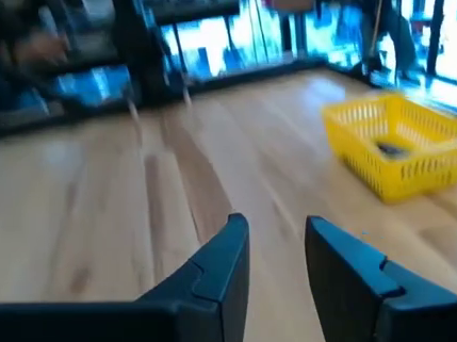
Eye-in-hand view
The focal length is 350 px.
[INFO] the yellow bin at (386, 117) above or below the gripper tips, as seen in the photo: Above.
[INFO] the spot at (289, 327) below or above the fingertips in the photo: Below.
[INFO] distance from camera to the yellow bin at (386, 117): 445 millimetres.
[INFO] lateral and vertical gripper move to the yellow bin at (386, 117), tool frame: Right 165 millimetres, down 37 millimetres.
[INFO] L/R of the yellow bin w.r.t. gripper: Right.
